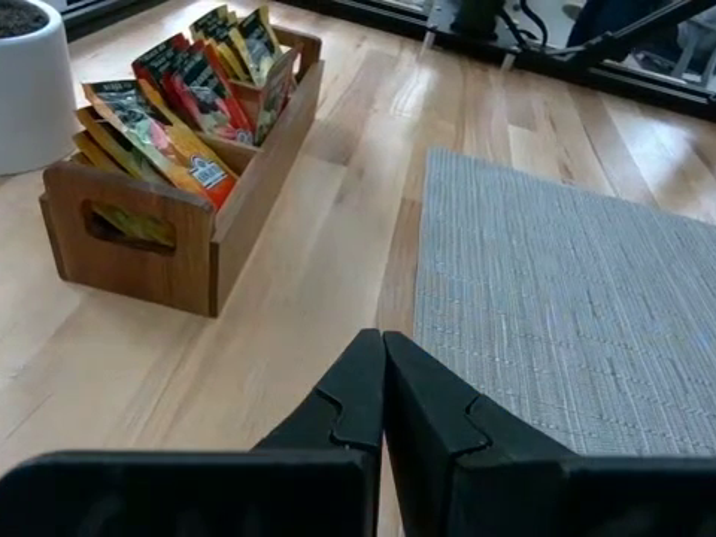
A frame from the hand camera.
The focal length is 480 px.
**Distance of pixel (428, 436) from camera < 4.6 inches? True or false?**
true

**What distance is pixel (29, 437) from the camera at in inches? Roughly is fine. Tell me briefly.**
About 7 inches.

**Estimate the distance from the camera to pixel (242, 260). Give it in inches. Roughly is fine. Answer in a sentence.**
The camera is 10 inches from pixel (242, 260).

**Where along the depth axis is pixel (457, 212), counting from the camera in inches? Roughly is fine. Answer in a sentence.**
I'd say 13 inches.

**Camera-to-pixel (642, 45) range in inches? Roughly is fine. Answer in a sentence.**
I'd estimate 25 inches.

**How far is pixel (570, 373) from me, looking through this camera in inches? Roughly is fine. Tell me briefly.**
10 inches from the camera.

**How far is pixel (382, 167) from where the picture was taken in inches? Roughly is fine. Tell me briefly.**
Roughly 14 inches from the viewpoint.

